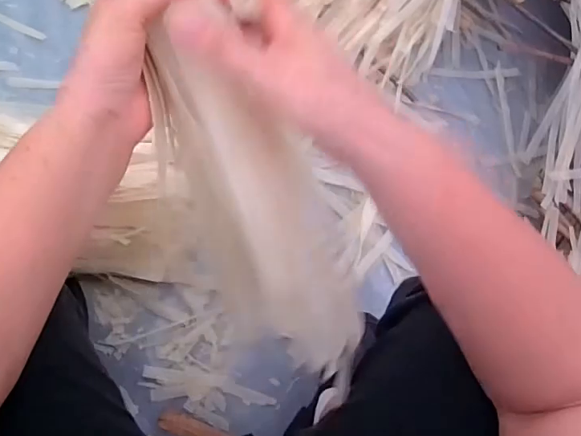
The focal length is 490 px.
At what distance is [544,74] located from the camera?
105.7 centimetres

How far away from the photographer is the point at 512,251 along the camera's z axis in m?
0.24

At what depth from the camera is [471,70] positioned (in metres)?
0.98

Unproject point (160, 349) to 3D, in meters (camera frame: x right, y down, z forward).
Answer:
(-0.189, 0.195, 0.690)

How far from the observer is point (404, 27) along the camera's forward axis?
85.4 cm

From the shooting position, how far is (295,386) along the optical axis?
721 millimetres

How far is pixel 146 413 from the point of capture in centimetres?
66.1

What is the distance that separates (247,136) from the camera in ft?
0.92

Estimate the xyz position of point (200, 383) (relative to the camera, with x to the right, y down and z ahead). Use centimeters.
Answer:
(-13.1, 24.8, 70.0)

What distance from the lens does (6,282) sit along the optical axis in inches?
8.09

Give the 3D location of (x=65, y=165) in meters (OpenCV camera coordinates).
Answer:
(-0.113, -0.027, 0.231)

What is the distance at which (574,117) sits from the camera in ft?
2.74
